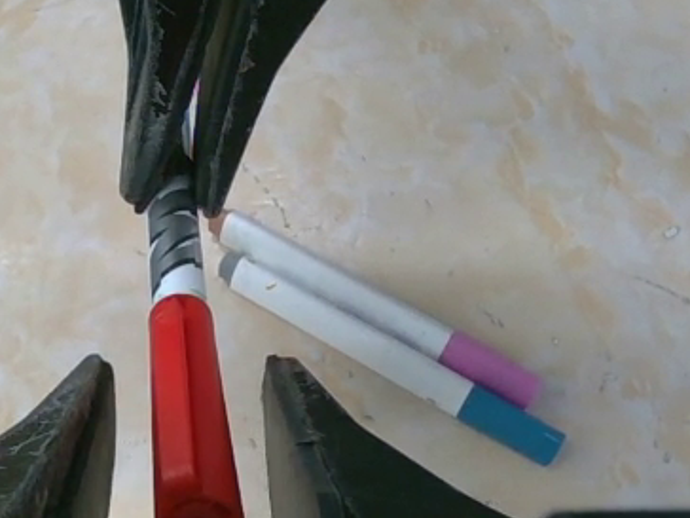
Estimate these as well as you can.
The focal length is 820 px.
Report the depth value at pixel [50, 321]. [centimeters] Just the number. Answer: 28.0
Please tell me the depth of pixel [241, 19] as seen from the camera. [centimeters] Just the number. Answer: 12.8
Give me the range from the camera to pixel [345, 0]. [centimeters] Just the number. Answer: 34.2
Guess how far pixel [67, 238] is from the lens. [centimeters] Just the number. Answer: 29.5
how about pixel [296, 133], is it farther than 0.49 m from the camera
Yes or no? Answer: No
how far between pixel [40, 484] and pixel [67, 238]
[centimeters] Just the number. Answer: 22.5
